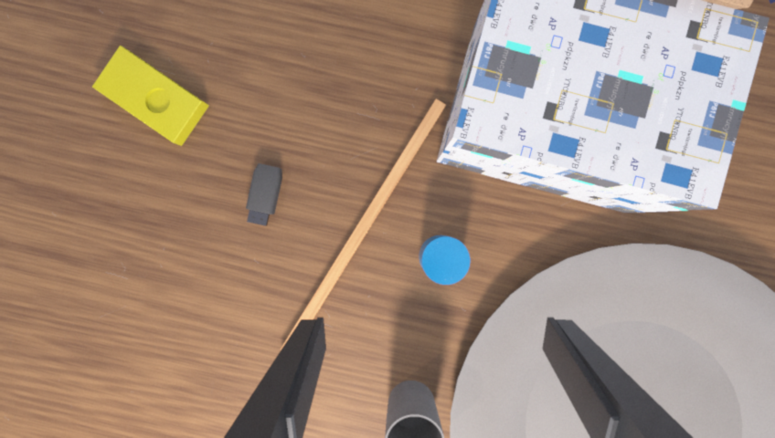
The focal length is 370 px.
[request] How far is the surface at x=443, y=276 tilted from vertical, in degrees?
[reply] 90
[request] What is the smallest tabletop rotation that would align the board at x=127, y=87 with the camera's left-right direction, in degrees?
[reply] 34
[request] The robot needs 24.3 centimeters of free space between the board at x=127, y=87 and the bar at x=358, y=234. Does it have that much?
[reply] no
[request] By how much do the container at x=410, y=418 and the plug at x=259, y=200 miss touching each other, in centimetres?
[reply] 14.8
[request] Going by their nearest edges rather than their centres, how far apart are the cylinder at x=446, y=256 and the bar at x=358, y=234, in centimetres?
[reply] 3.9
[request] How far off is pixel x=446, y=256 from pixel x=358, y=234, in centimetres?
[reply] 6.5
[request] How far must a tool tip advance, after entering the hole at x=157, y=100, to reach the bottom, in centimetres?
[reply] 0.3
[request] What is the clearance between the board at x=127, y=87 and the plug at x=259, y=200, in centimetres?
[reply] 5.7
